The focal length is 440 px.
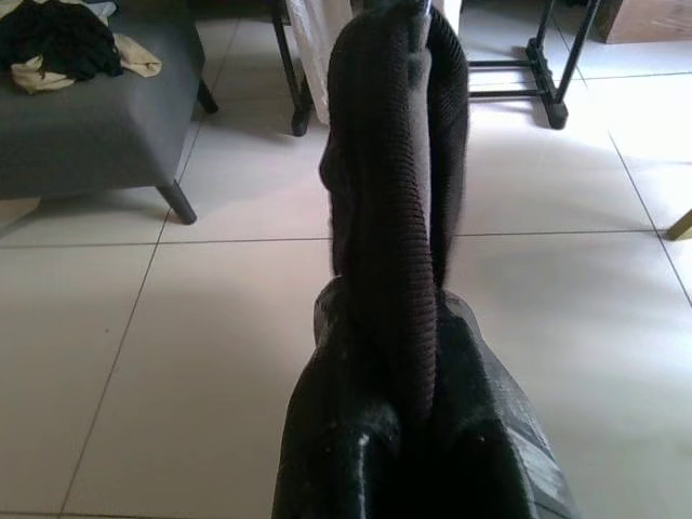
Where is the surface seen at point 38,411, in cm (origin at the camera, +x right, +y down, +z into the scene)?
(-60.4, 28.7, 84.0)

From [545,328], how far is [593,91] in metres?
0.790

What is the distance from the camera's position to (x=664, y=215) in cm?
94.7

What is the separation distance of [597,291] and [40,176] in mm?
1181

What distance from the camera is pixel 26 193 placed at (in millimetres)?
915

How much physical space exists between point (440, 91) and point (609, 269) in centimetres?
97.5

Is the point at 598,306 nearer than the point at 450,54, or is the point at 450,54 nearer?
the point at 450,54

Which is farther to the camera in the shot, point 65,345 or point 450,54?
point 65,345

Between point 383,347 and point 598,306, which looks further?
point 598,306

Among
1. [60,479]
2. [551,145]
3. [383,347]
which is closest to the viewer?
[383,347]

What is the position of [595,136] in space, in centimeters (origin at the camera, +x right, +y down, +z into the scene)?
(65.7, -33.8, 110.4)

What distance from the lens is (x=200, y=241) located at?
3.358 ft

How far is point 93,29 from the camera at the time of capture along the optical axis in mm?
812

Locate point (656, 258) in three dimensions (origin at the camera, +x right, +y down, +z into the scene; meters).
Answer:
(0.663, -0.014, 0.894)

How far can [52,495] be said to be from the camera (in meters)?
0.774

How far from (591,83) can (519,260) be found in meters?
0.697

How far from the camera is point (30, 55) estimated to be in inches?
31.63

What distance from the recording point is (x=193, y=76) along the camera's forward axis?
1.020 metres

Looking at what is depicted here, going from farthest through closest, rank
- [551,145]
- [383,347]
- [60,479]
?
[551,145] → [60,479] → [383,347]

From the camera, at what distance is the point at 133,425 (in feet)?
2.669

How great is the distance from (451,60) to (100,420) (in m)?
0.954

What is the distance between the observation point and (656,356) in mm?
799

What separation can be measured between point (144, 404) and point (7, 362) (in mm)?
331
